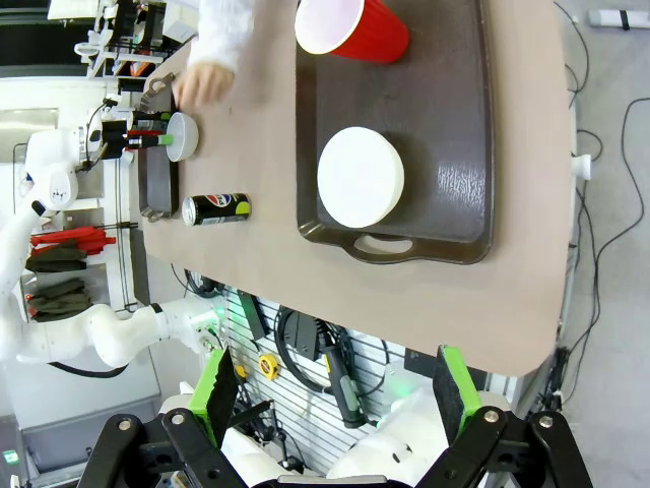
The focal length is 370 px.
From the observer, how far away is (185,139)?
0.739 metres

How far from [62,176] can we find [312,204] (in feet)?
1.730

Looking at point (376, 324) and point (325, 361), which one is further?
point (325, 361)

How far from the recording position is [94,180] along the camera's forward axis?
3.762 metres

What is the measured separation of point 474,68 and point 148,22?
3.039 m

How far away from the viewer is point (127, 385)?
3965mm

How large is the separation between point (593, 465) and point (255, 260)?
1.436m

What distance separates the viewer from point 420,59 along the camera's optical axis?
15.00 inches

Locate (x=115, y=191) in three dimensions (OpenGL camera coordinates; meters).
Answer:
(-2.625, 0.747, -4.044)

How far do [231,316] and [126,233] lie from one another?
3.950m

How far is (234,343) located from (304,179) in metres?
0.709

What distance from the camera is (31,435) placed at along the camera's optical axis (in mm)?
2943

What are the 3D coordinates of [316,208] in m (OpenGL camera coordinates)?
(-0.014, 0.062, -0.532)

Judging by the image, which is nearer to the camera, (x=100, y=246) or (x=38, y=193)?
(x=38, y=193)

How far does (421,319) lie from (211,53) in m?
0.519

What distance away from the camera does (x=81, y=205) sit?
12.132 feet

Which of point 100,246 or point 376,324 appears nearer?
point 376,324

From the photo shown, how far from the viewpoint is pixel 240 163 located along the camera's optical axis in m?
0.669

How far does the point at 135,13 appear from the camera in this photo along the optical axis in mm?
2400

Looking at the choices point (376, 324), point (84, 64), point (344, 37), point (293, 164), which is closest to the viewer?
point (344, 37)

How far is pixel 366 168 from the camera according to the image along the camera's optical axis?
15.45 inches

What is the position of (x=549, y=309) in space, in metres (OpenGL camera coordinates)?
(0.226, -0.059, -0.321)

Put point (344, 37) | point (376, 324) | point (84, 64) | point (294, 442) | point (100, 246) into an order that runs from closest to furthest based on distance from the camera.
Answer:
point (344, 37) < point (376, 324) < point (294, 442) < point (84, 64) < point (100, 246)
